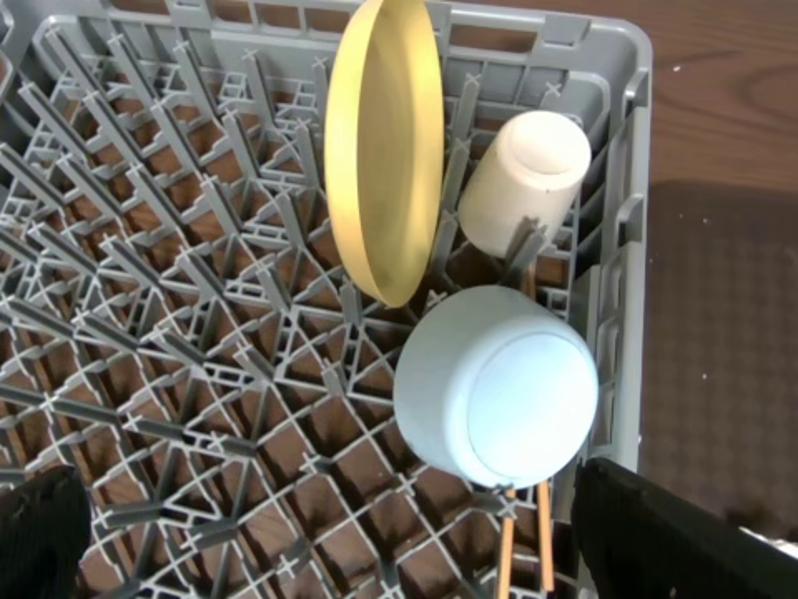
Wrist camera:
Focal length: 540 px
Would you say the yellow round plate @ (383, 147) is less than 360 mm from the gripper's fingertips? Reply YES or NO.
YES
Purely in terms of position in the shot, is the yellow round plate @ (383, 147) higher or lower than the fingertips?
higher
